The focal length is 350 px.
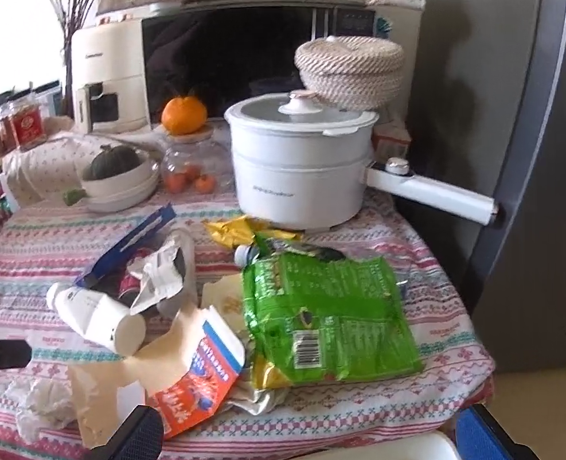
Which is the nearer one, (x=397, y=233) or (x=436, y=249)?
(x=397, y=233)

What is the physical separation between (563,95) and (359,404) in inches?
17.51

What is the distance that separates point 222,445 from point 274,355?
0.099m

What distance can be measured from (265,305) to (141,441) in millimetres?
217

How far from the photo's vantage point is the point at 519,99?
40.0 cm

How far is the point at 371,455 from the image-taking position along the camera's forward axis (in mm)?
344

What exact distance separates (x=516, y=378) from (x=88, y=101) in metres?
1.174

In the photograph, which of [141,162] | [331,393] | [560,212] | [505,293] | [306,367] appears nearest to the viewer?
[306,367]

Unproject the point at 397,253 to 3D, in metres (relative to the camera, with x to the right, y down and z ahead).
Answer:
(0.168, 0.031, 0.504)

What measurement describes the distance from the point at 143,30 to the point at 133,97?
20.2 cm

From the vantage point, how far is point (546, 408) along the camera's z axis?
0.555 metres

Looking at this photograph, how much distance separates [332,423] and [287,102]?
494mm

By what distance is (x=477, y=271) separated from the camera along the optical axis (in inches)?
20.42

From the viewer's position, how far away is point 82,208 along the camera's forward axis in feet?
2.163

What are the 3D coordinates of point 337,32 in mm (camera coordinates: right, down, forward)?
(91, -376, 585)

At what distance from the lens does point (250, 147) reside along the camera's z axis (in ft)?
1.621

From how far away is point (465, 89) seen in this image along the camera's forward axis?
1.884ft

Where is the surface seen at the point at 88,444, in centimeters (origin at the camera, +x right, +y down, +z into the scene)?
(-17.7, 17.4, 23.1)

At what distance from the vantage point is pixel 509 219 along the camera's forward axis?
1.414ft

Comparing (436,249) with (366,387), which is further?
(436,249)

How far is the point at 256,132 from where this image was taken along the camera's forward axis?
47.1cm

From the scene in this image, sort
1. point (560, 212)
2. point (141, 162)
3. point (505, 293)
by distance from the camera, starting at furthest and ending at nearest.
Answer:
point (141, 162) → point (505, 293) → point (560, 212)

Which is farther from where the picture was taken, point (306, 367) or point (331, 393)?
point (331, 393)
